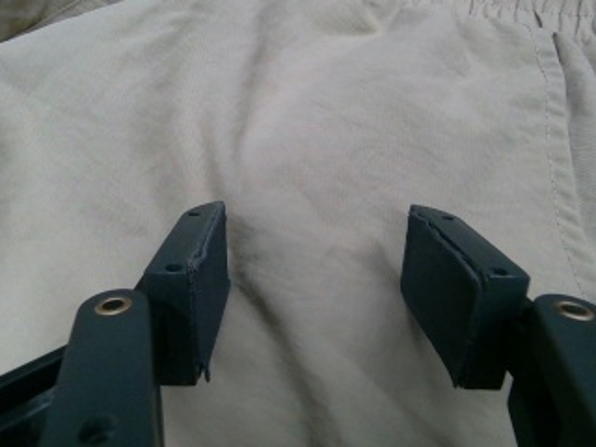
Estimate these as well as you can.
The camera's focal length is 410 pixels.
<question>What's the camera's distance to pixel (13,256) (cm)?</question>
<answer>That's 11.9 cm.</answer>
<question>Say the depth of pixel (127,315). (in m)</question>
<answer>Close to 0.066 m.</answer>
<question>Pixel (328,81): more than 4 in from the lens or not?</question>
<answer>Yes</answer>
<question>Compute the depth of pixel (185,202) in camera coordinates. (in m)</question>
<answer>About 0.130 m from the camera.</answer>
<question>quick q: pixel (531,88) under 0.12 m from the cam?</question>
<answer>No</answer>
